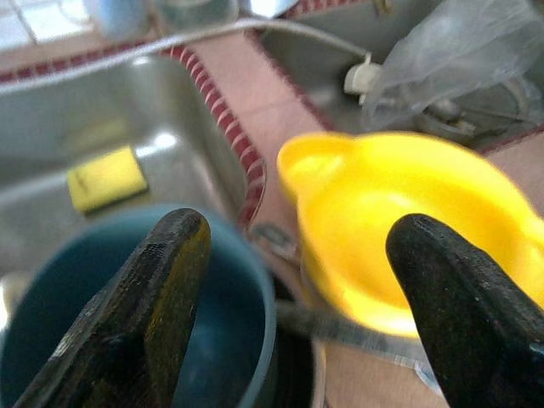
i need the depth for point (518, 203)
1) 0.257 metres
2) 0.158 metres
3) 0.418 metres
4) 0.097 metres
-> 2) 0.158 metres
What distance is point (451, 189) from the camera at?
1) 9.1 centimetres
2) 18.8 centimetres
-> 2) 18.8 centimetres
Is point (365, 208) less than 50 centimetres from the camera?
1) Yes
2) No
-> 1) Yes
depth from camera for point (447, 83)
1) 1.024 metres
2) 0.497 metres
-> 2) 0.497 metres
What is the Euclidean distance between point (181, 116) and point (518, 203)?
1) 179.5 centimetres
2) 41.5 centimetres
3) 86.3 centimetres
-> 2) 41.5 centimetres
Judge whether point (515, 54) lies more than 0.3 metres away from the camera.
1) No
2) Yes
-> 2) Yes
